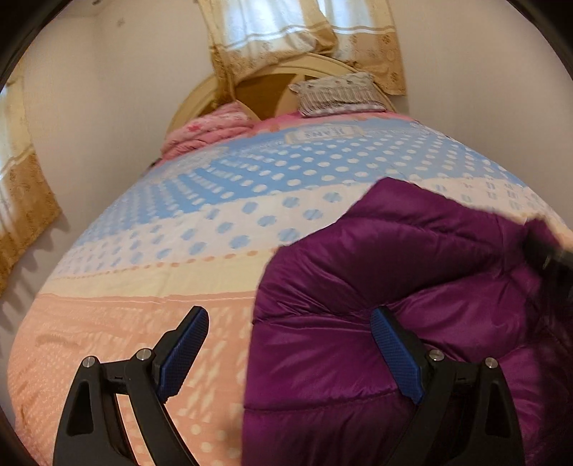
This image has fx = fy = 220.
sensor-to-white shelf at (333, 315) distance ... can't see any white shelf
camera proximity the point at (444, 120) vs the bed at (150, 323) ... the bed at (150, 323)
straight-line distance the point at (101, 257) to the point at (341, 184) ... 0.566 m
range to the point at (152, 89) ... 1.237 m
